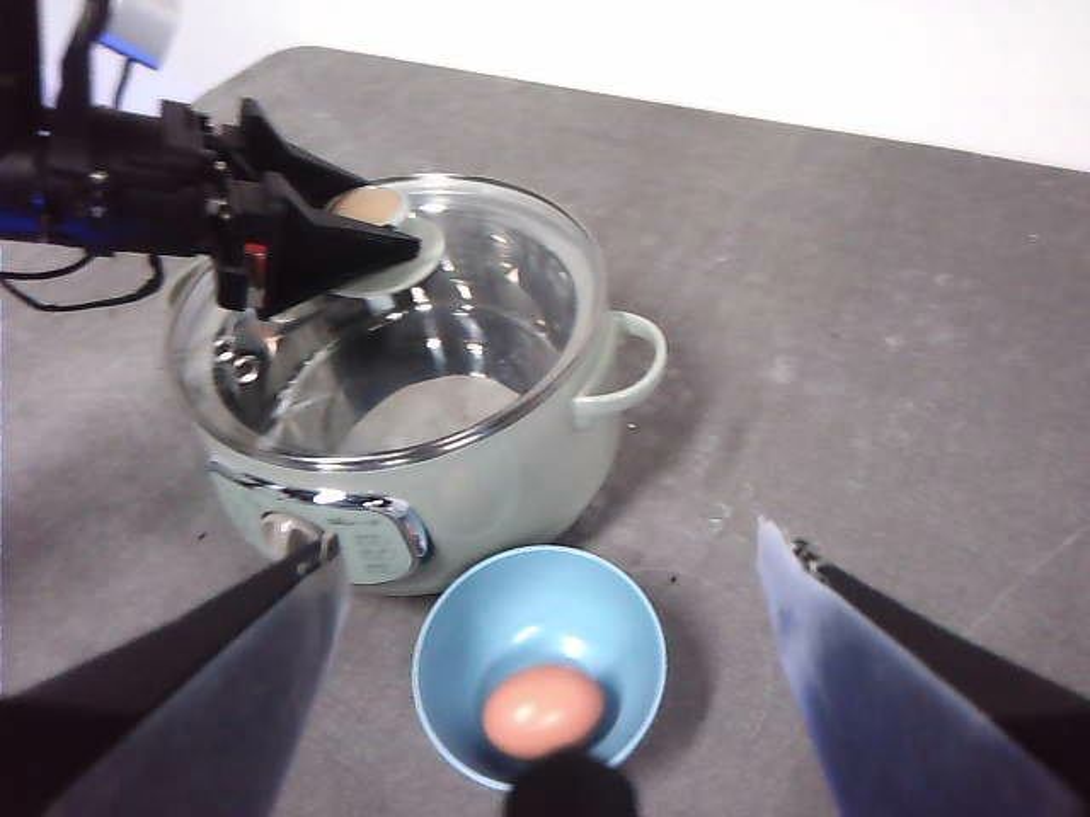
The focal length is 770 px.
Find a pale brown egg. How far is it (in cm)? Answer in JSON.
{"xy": [545, 710], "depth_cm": 36.5}
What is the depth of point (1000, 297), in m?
0.577
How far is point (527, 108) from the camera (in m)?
0.842
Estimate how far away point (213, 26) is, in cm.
103.2
